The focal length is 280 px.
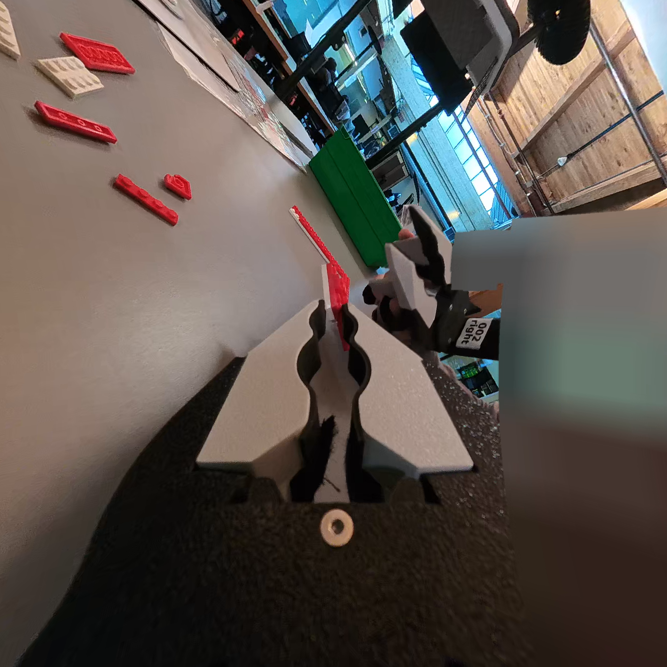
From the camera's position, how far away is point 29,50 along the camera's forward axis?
0.139m

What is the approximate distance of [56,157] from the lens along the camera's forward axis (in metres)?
0.124

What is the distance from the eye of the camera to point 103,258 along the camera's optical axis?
12.0 cm

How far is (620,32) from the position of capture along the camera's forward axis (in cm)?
248.4

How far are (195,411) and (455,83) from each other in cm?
94.8

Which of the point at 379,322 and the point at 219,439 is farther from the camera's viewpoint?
the point at 379,322

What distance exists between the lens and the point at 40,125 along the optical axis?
12.5 centimetres

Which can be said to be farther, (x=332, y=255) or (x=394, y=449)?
(x=332, y=255)

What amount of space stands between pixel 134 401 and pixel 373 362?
0.090 meters

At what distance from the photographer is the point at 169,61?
0.883ft

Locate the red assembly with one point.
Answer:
(335, 299)

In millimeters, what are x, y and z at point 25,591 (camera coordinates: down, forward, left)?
(61, 66, 73)

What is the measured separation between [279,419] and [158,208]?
0.494ft

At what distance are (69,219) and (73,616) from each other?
5.36 inches

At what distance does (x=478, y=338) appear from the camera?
0.301 m

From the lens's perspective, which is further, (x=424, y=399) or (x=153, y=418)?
(x=153, y=418)

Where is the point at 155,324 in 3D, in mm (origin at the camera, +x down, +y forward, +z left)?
(-4, 127, 81)

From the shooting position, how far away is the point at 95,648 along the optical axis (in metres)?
0.038
